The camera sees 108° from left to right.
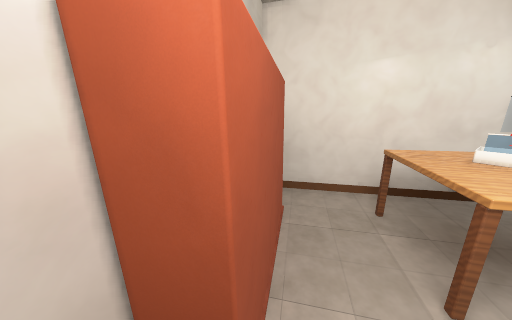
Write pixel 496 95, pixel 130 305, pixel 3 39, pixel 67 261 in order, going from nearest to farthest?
1. pixel 3 39
2. pixel 67 261
3. pixel 130 305
4. pixel 496 95

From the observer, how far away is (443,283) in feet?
4.159

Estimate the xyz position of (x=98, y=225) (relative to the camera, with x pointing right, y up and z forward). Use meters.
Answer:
(-0.476, -0.198, 0.562)

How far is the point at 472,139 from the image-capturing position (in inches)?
95.64

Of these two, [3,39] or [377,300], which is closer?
[3,39]

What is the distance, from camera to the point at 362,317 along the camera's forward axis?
3.507 ft

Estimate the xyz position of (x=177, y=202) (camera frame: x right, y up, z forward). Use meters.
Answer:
(-0.210, -0.114, 0.496)

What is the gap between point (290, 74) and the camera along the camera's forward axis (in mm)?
2722

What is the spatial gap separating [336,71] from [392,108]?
3.005 feet

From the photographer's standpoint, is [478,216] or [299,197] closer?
[478,216]

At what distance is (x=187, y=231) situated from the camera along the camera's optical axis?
514 mm

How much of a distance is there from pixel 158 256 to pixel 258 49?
2.541ft

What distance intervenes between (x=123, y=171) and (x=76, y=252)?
0.836ft

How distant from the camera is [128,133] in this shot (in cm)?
47.5

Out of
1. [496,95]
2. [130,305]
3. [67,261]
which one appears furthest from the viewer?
[496,95]

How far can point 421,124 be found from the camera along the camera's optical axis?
2.514m

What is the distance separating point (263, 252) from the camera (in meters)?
0.994

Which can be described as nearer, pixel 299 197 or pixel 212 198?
pixel 212 198

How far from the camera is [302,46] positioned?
8.523ft

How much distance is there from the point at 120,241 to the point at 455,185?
63.93 inches

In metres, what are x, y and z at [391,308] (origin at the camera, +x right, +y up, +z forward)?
(0.813, -0.891, 1.114)

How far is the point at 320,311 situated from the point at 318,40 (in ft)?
9.671

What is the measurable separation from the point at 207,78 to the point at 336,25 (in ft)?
9.363
